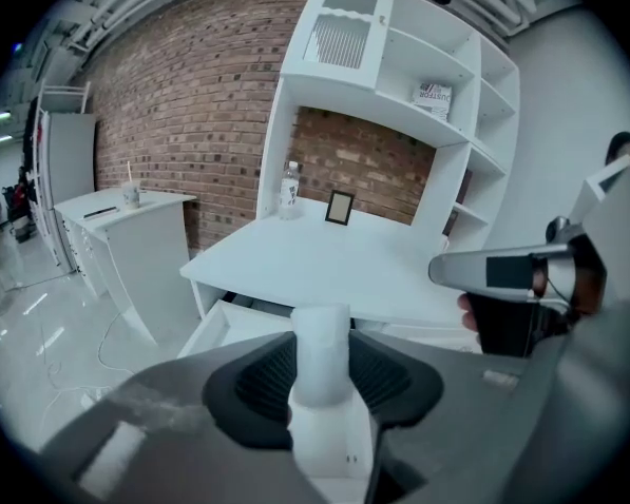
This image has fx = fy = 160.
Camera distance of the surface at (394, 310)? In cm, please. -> 26.6
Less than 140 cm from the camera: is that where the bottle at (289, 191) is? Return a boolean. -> true
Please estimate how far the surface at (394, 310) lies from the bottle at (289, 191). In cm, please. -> 51.6
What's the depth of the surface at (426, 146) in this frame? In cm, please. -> 63.5
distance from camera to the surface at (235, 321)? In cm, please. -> 35.1
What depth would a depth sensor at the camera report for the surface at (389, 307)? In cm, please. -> 27.3
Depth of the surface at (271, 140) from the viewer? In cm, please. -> 45.9
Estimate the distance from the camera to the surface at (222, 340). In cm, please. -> 33.0
